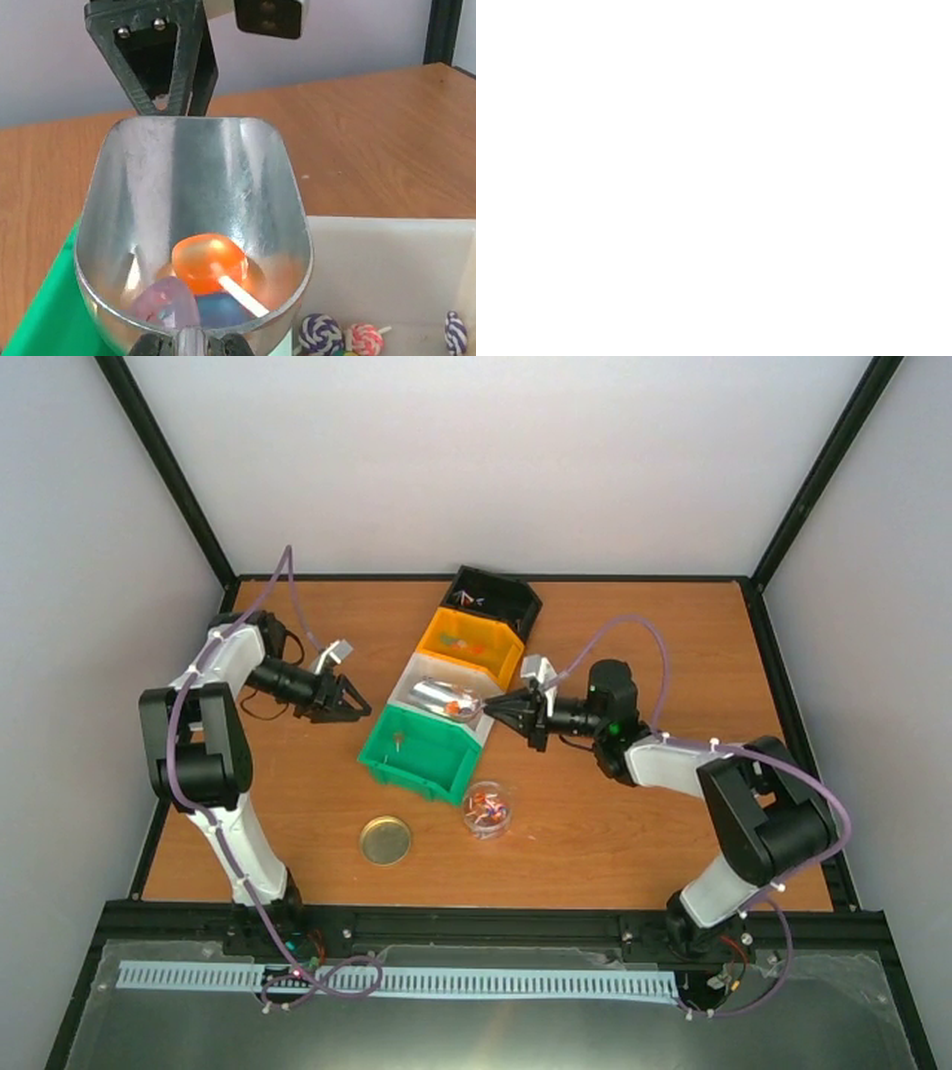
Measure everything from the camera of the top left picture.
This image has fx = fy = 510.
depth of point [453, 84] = 672 millimetres.
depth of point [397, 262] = 308 millimetres.
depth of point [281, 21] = 317 millimetres.
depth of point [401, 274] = 311 millimetres.
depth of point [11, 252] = 411 millimetres.
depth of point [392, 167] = 507 millimetres.
